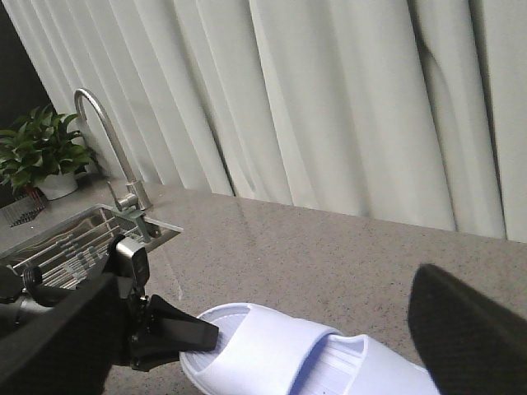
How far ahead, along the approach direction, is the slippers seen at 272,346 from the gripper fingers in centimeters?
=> about 15.7cm
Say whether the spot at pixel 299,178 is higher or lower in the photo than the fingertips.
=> higher
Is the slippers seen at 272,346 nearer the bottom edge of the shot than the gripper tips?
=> yes
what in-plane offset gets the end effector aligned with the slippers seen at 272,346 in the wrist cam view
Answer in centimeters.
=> 0.6cm right, 15.8cm down
